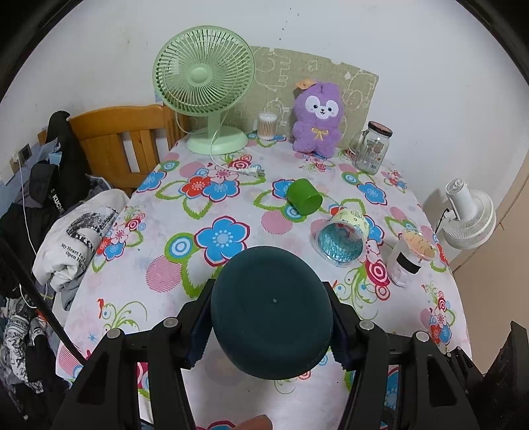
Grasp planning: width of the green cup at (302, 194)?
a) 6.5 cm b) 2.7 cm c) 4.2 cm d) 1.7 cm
a) 6.5 cm
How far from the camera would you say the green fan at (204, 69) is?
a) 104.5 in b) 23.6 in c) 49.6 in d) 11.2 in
d) 11.2 in
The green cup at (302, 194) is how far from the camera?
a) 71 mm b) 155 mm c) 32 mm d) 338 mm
d) 338 mm
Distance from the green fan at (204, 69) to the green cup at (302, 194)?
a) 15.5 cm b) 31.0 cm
b) 31.0 cm
